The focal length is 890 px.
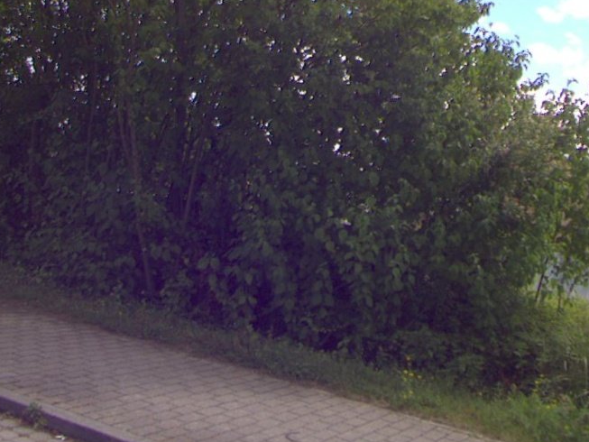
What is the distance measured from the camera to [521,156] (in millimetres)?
6934

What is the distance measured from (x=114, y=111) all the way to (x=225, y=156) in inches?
51.1

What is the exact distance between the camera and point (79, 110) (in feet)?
28.8

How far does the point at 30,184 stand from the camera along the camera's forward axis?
9034 millimetres

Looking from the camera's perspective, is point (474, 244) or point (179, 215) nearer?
point (474, 244)

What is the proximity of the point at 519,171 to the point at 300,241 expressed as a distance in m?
1.84

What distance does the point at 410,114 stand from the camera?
22.0 ft

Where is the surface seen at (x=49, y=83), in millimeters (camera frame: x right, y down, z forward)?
(-2555, -1380, 9138)

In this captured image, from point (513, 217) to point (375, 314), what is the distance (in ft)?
4.20

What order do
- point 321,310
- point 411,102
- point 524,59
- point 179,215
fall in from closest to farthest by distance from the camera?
point 411,102 → point 321,310 → point 524,59 → point 179,215

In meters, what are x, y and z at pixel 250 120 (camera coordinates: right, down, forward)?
(-0.38, -0.84, 7.63)

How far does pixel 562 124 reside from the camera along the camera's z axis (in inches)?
292

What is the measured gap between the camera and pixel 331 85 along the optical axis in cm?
702

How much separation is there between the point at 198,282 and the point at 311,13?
2743 millimetres

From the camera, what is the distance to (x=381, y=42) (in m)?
7.20

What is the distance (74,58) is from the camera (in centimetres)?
859

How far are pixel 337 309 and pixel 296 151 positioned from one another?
1.29m

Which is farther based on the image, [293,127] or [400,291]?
[293,127]

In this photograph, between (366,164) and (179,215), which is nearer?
(366,164)

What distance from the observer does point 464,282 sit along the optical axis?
693 centimetres

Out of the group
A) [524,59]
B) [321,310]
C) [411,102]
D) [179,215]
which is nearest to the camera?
[411,102]

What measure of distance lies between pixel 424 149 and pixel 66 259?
11.4 feet

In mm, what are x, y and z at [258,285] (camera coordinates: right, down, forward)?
(-313, 525, 7680)
